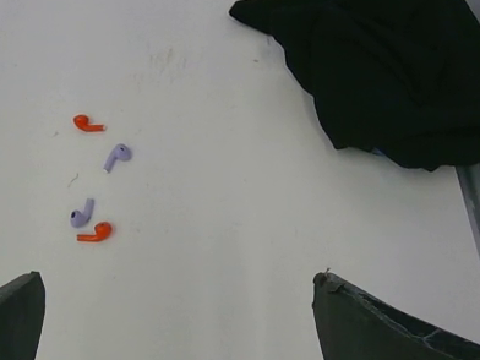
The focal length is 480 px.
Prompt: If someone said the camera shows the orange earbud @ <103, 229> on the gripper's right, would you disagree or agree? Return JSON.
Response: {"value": "disagree"}

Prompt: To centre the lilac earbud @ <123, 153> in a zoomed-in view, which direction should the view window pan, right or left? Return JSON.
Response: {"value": "left"}

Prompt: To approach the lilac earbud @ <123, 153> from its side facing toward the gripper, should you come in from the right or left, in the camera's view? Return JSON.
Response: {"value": "right"}

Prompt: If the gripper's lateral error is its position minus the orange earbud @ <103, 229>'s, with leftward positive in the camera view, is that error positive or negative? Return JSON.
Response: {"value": "negative"}

